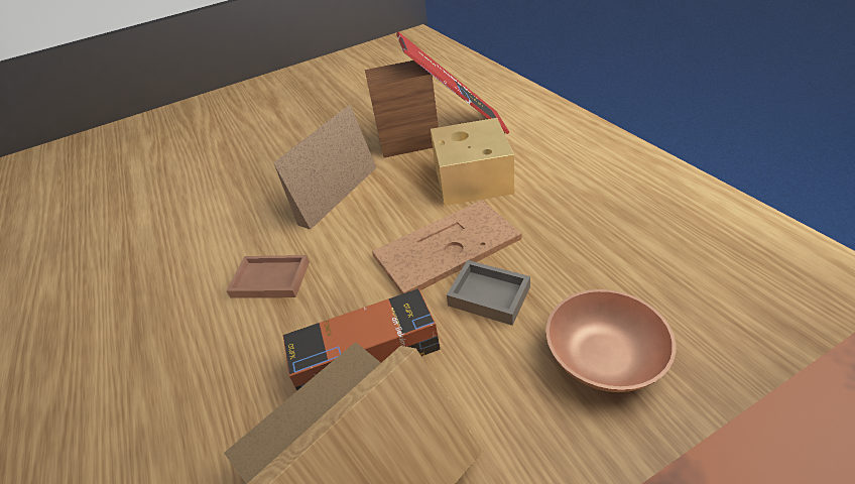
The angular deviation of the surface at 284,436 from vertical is 90°.
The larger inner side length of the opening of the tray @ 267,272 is 0.073 meters.
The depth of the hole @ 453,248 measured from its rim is 0.005 meters.
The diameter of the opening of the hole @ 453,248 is 0.023 meters.
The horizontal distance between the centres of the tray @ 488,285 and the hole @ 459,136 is 0.237 meters.
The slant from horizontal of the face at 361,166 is 77°.
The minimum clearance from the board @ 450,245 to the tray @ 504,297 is 0.006 meters.
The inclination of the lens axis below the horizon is 42°.
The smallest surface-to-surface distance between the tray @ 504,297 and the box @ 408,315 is 0.027 meters.
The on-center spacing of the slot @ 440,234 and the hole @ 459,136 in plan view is 0.142 meters.
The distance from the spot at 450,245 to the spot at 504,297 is 0.106 meters.
